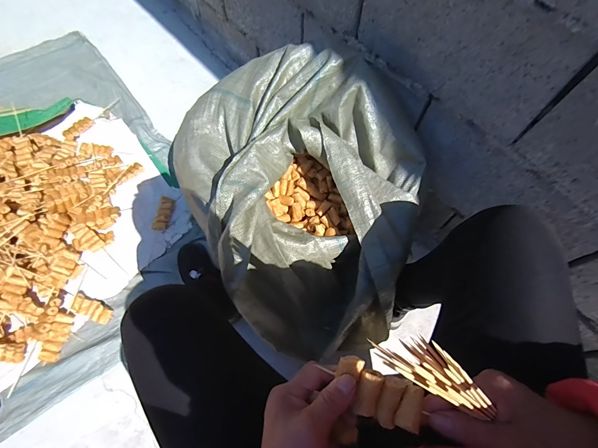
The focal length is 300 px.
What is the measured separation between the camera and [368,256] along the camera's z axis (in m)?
0.608

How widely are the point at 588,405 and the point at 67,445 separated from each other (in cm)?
91.9

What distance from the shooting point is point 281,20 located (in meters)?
0.850

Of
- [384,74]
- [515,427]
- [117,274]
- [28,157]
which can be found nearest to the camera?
[515,427]

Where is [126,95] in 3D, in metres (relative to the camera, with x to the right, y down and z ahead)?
(-0.642, -0.477, 1.105)

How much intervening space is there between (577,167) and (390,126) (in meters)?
0.305

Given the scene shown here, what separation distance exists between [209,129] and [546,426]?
71.6 centimetres

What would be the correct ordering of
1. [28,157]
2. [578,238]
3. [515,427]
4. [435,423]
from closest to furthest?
1. [515,427]
2. [435,423]
3. [578,238]
4. [28,157]

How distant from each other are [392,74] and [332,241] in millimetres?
385

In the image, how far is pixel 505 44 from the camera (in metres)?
0.466

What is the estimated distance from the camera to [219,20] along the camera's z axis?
1.124 m

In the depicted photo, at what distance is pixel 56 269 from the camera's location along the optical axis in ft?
2.469

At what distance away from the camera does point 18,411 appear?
67.3 centimetres

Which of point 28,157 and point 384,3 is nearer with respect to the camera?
point 384,3

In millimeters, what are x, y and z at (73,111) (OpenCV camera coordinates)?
(-784, -391, 1031)

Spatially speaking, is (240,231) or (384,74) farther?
(384,74)

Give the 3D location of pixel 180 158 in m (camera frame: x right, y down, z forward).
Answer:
(-0.279, -0.153, 0.701)

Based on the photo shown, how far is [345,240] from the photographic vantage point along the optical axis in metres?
0.648

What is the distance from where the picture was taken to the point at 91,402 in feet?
2.296

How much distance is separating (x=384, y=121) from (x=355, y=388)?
50.4 centimetres

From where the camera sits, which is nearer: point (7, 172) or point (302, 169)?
point (302, 169)

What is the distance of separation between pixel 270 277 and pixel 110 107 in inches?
35.67

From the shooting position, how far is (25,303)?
2.417ft
